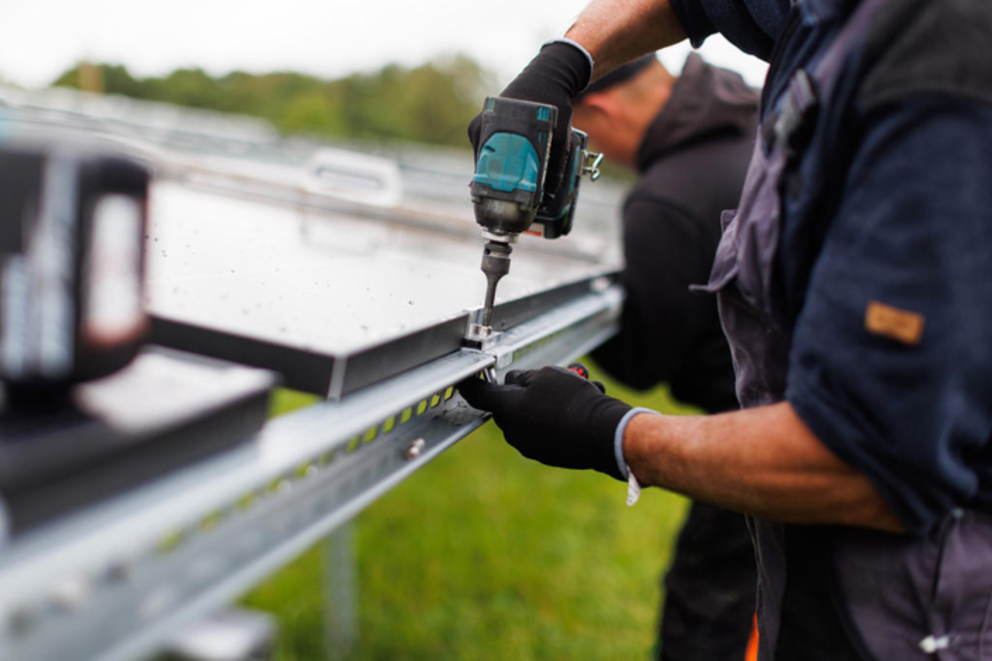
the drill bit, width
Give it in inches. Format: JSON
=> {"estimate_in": 1.0}
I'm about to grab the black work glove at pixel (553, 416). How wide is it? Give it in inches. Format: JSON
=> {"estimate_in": 3.7}
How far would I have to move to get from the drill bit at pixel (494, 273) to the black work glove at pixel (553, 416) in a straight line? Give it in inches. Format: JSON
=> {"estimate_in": 6.7}
